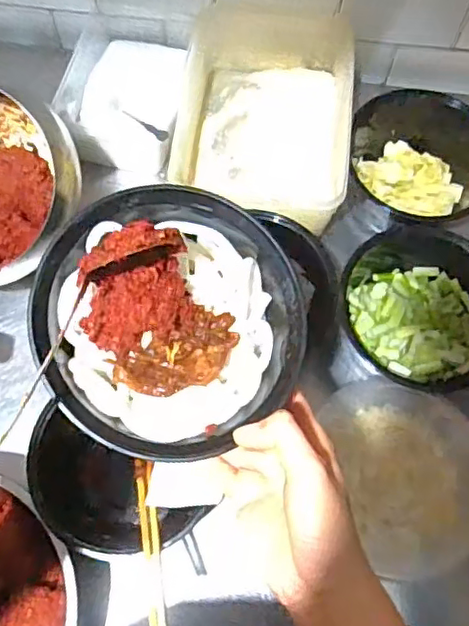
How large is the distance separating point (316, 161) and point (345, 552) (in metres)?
0.52

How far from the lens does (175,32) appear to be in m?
0.80

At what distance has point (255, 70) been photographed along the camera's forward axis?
0.80m

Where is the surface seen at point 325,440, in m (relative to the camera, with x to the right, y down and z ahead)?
(0.058, 0.081, 0.391)

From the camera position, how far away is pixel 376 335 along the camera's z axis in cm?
63.7

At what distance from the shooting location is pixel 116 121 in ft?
2.52

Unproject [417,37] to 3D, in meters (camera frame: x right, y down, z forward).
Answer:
(0.231, -0.349, 0.758)

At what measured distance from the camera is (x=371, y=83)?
0.83 metres

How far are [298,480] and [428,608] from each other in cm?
53.3

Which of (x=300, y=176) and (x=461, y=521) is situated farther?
(x=300, y=176)

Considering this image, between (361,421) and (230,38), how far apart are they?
516 mm

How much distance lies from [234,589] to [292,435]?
30.1cm

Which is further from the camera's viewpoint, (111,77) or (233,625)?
(111,77)

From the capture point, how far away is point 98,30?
2.461 ft

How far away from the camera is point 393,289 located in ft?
2.20

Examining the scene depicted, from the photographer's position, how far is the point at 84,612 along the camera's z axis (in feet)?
1.90

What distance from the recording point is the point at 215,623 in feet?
1.89

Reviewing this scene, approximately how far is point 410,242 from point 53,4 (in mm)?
554

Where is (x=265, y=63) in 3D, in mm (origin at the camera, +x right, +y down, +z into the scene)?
(41, -333, 797)

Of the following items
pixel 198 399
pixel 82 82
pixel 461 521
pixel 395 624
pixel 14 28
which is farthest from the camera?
pixel 14 28

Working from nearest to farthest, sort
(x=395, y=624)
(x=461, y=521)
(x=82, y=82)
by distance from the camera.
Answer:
(x=395, y=624) < (x=461, y=521) < (x=82, y=82)

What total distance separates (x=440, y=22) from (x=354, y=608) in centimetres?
67.5

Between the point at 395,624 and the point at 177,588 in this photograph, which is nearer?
the point at 395,624
